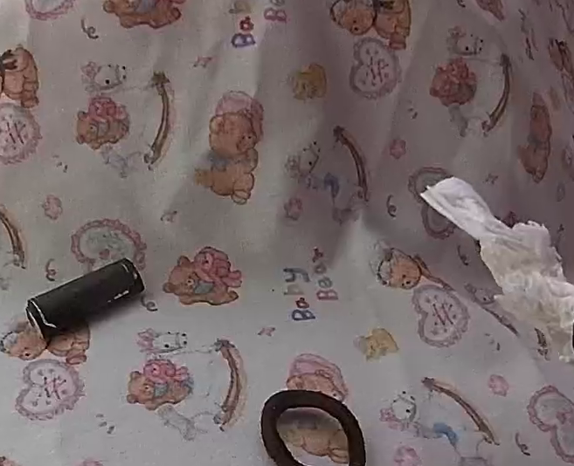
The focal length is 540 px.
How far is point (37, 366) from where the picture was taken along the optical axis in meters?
0.182

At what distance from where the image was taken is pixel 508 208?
27.4cm

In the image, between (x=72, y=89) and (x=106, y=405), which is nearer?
(x=106, y=405)

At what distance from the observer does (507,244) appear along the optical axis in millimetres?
156

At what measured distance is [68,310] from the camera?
0.647 feet

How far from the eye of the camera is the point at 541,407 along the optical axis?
8.12 inches

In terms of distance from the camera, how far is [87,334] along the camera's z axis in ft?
0.656

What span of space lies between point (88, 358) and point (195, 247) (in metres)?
0.072

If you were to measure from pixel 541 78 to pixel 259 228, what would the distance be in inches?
7.41

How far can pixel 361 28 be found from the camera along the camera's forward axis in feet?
0.770

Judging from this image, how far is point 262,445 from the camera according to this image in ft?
0.567

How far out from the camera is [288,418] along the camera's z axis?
0.604 feet

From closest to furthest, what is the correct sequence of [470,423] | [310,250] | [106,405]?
[106,405]
[470,423]
[310,250]

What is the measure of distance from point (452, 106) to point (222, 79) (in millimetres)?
112

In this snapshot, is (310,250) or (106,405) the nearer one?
(106,405)

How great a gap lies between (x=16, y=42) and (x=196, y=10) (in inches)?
3.09

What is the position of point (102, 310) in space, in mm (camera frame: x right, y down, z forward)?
(-76, 31, 212)

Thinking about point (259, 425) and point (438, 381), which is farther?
point (438, 381)

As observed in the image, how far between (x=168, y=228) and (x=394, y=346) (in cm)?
11.2

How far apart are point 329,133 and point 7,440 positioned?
0.185m

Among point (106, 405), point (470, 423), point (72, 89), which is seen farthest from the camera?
point (72, 89)

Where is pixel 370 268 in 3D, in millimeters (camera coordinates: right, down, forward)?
(39, 15, 248)

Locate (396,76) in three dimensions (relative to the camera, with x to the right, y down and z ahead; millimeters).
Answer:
(53, -76, 246)
